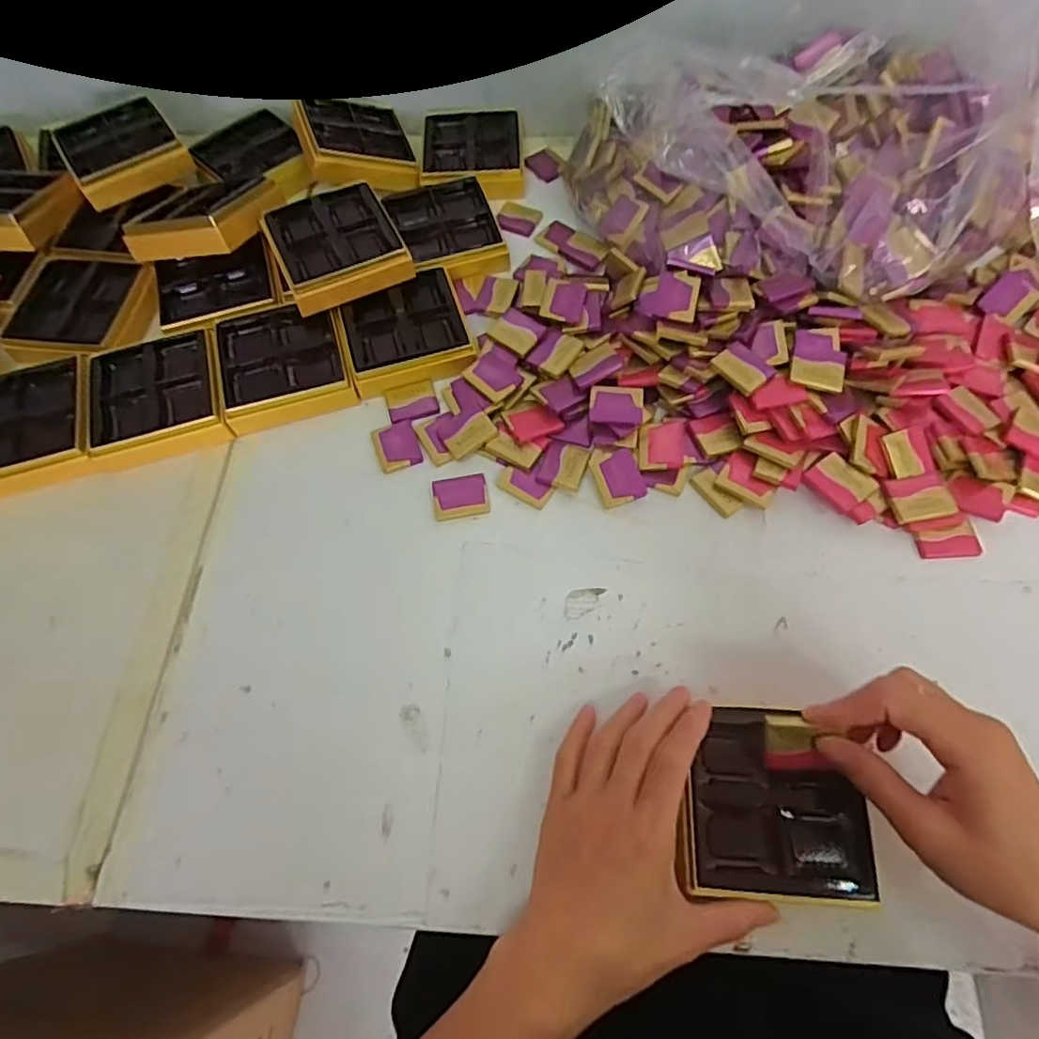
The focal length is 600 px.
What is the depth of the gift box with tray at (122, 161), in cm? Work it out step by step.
Opposite edges: (69, 174), (174, 131)
True span ≈ 10.5 cm
Apparent span = √((174 - 69)² + (174 - 131)²) = 113 px
Depth = focal length · true span / apparent span = 600 · 10.5 / 113 = 55.8 cm
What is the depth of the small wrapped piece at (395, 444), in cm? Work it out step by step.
Opposite edges: (392, 424), (405, 468)
True span ≈ 3.5 cm
Apparent span = √((405 - 392)² + (468 - 424)²) = 46 px
Depth = focal length · true span / apparent span = 600 · 3.5 / 46 = 45.7 cm
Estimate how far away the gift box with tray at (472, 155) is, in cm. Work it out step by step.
Opposite edges: (421, 156), (523, 157)
True span ≈ 9.9 cm
Apparent span = √((523 - 421)² + (157 - 156)²) = 102 px
Depth = focal length · true span / apparent span = 600 · 9.9 / 102 = 58.2 cm
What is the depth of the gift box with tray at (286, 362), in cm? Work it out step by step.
Opposite edges: (219, 382), (342, 349)
True span ≈ 10.2 cm
Apparent span = √((342 - 219)² + (382 - 349)²) = 127 px
Depth = focal length · true span / apparent span = 600 · 10.2 / 127 = 48.2 cm
